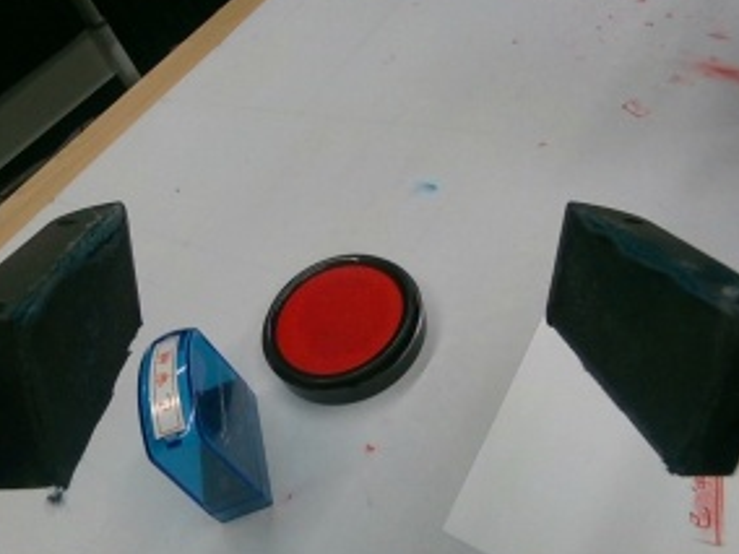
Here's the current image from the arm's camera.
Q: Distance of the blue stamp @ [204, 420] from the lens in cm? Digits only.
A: 17.2
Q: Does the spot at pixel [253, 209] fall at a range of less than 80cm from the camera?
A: yes
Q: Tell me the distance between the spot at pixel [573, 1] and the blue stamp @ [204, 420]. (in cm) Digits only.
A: 33.9
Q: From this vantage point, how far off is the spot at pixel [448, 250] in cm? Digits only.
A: 25.9
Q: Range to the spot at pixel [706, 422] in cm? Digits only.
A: 7.9
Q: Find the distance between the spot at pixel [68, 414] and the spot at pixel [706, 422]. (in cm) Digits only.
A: 8.7
